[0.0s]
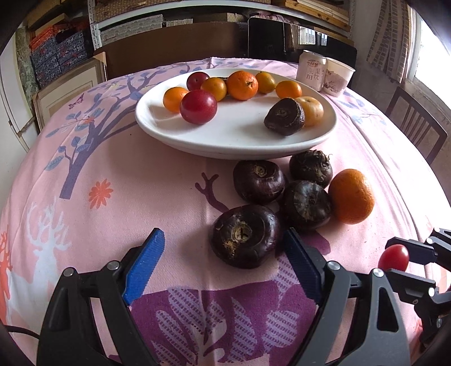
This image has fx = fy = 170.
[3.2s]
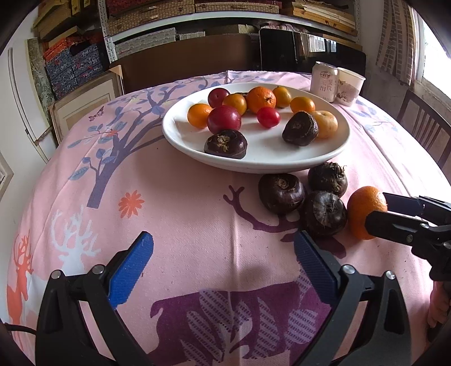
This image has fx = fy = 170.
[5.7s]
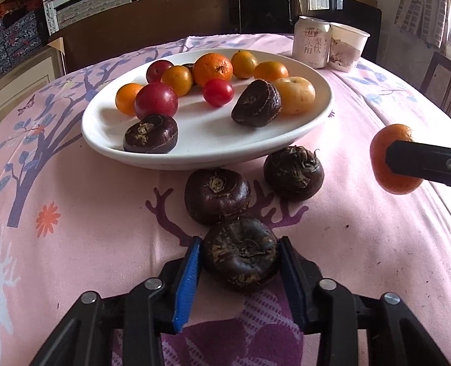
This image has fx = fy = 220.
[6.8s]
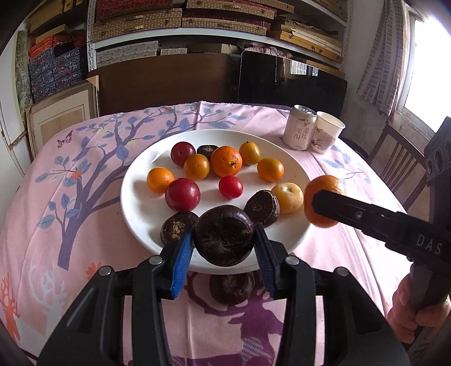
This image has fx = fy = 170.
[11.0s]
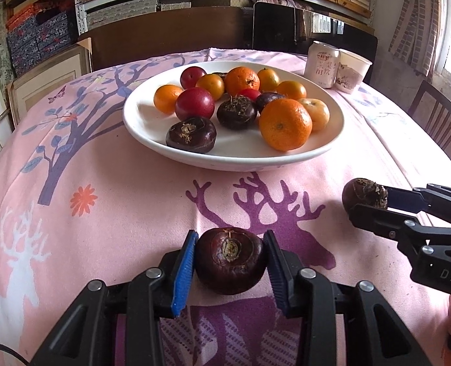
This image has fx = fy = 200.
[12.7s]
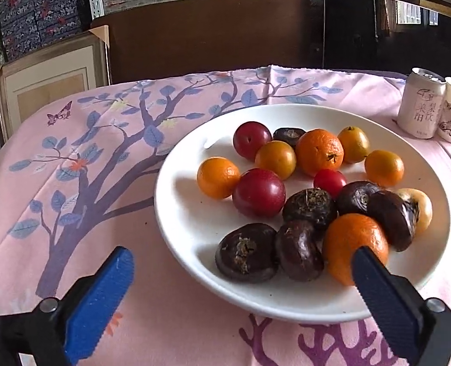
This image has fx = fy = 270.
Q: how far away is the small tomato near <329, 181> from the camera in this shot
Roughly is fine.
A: 0.20 m, roughly.
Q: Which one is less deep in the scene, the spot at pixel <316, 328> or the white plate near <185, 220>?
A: The spot at pixel <316, 328> is closer to the camera.
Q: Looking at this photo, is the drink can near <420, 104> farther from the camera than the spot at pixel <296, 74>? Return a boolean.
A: False
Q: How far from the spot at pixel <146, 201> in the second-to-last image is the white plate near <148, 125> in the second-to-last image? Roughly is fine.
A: Somewhere around 0.09 m.
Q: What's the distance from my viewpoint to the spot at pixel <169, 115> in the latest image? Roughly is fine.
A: 0.37 m from the camera.
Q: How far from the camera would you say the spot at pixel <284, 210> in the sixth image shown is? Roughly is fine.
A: 0.20 m, roughly.
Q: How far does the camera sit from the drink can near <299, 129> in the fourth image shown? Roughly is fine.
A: 0.32 m, roughly.
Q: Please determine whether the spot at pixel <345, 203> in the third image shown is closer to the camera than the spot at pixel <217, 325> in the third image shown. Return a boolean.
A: False
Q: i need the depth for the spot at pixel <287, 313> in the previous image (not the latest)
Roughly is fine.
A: The camera is 0.06 m from the spot at pixel <287, 313> in the previous image (not the latest).
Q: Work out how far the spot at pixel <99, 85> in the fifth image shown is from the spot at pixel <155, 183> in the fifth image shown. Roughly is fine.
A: Approximately 0.32 m.
